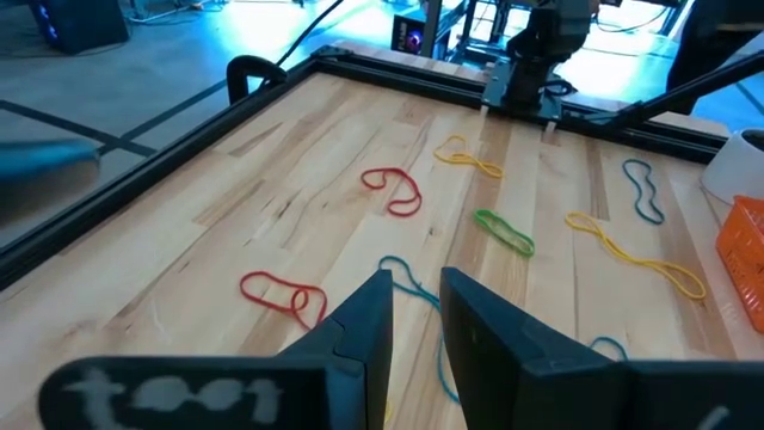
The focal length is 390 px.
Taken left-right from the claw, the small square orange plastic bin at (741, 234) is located 0.349 m to the right.
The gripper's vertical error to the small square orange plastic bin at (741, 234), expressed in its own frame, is 0.091 m down.
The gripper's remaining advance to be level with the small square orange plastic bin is 0.262 m.
